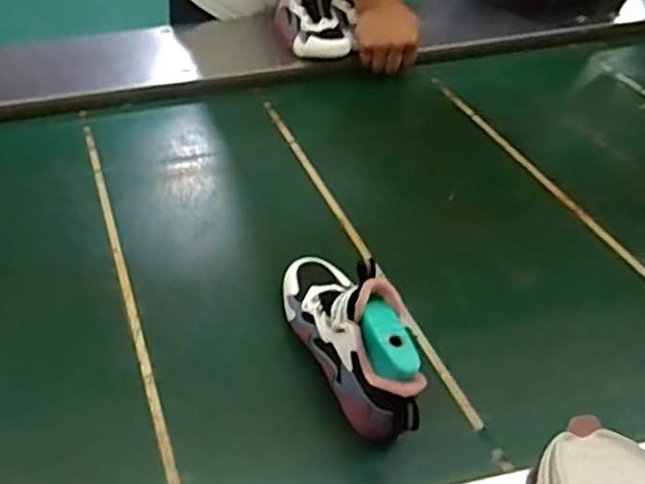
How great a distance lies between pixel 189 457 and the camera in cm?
56.8

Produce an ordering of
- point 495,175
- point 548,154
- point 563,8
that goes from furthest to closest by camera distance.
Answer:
point 563,8
point 548,154
point 495,175

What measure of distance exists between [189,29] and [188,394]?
2.911 feet

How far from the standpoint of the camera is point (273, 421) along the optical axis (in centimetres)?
62.0

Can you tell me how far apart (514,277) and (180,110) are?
1.906ft

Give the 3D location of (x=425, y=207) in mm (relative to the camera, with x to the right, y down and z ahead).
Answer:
(128, -41, 920)

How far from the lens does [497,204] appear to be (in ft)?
3.04

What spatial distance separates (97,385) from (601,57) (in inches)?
44.51

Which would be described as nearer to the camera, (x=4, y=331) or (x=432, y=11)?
(x=4, y=331)

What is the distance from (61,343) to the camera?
632mm

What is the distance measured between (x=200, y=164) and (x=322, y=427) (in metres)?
0.48

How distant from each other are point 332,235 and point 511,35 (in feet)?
2.25

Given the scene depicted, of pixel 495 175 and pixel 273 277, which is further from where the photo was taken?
pixel 495 175

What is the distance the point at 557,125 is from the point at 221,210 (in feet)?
1.93

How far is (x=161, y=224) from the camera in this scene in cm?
82.9

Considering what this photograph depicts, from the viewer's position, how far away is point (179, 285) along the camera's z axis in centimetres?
74.6

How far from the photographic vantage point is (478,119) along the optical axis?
109.2 centimetres

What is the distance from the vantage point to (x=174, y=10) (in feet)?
4.37

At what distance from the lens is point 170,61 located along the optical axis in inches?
44.63

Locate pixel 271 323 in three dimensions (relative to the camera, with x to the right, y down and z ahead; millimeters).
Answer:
(-63, 96, 722)

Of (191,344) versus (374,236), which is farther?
(374,236)

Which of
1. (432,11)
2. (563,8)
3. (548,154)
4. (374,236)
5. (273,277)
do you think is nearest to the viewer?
(273,277)

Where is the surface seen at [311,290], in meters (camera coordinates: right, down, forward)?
(-0.018, 0.055, 0.693)
